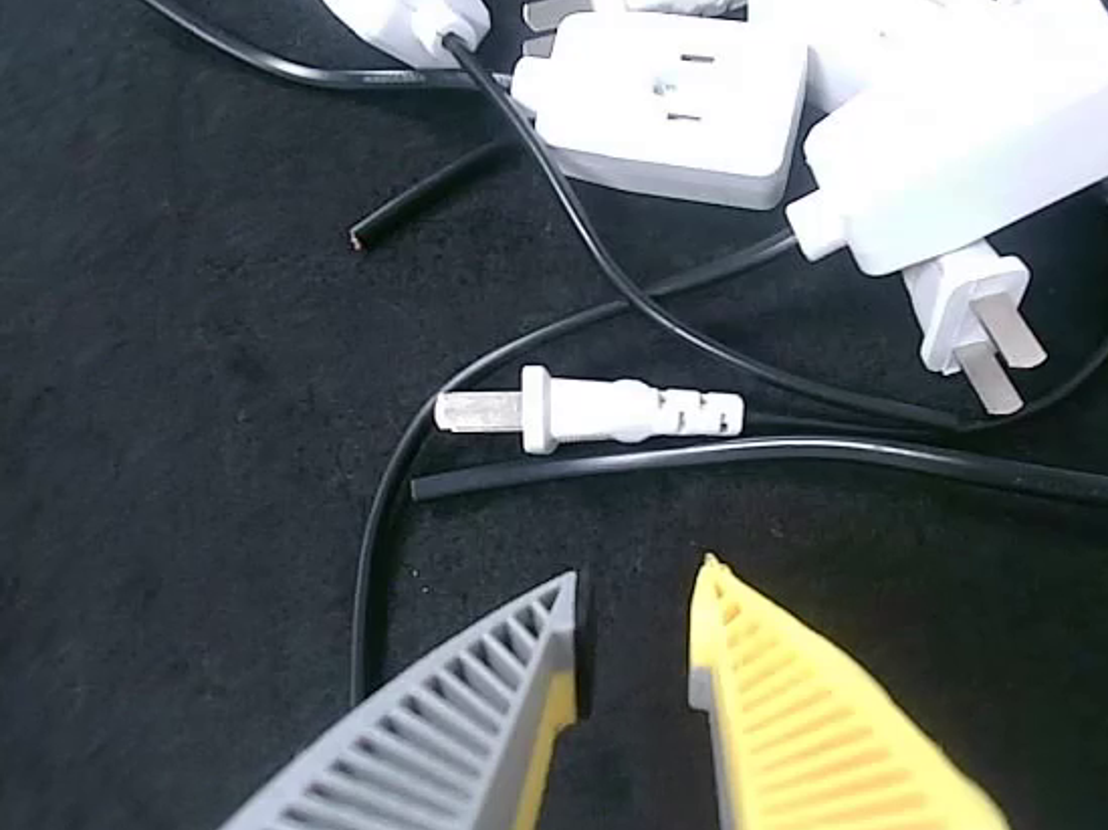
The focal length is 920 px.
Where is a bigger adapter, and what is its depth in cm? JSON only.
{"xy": [989, 116], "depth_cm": 14.0}
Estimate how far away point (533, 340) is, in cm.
18.1
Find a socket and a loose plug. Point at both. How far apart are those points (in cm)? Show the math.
Socket: at (667, 95), depth ≈ 17.4 cm
Loose plug: at (596, 410), depth ≈ 16.2 cm
Gap across the image ≈ 6.1 cm
Depth gap = 17.4 - 16.2 = 1.2 cm
Distance = sqrt(gap across the image^2 + depth gap^2) = sqrt(6.1^2 + 1.2^2) = 6.2 cm
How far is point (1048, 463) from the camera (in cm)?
16.4
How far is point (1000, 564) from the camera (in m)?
0.159
